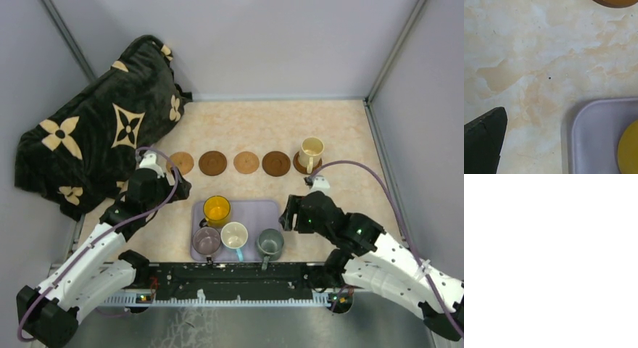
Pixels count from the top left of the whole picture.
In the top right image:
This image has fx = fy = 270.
farther from lens, the spot at pixel (629, 20) or the spot at pixel (464, 121):
the spot at pixel (629, 20)
the spot at pixel (599, 142) depth (from camera):
0.288 m
viewer distance to the spot at pixel (635, 46):
0.309 m
range the spot at pixel (627, 90) to the spot at pixel (629, 20):
0.082 m
dist the spot at pixel (635, 46) to the spot at pixel (464, 121):
0.200 m
the spot at pixel (617, 96) camera range:
0.300 m
the spot at pixel (568, 69) z distance from camera:
0.290 m
